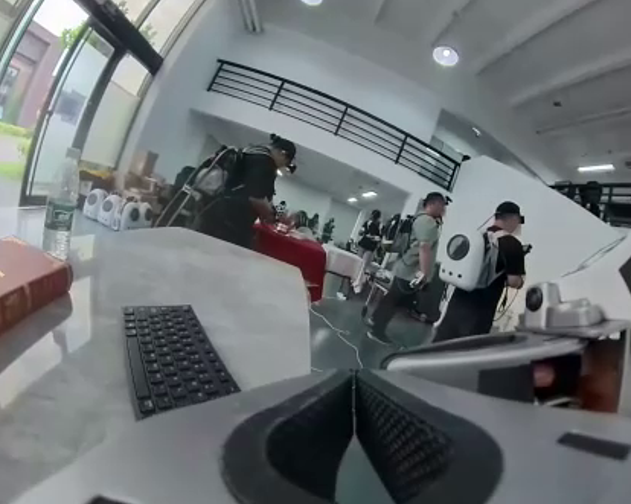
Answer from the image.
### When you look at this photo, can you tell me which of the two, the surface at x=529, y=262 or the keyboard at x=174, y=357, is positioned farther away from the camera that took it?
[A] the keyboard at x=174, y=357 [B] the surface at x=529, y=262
B

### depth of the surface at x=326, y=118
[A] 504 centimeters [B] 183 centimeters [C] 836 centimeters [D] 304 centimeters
A

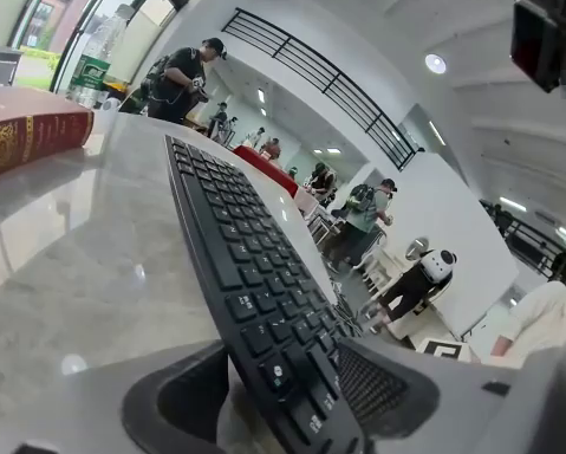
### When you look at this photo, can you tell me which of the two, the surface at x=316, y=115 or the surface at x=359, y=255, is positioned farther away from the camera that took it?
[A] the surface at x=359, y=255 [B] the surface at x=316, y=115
B

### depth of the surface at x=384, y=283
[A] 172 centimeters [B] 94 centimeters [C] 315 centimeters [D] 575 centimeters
C

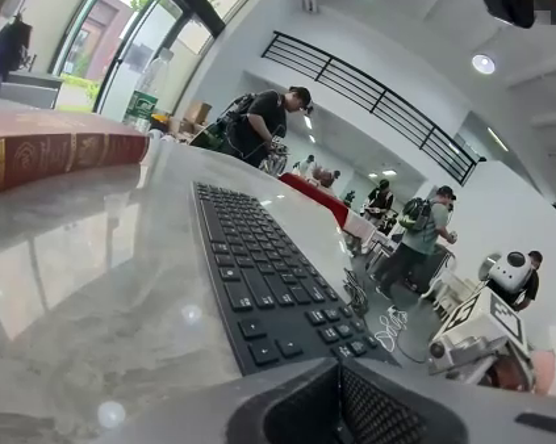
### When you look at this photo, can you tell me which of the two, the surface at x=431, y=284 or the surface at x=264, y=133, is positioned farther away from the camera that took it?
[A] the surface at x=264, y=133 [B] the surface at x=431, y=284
B

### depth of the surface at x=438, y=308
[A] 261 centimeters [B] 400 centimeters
A

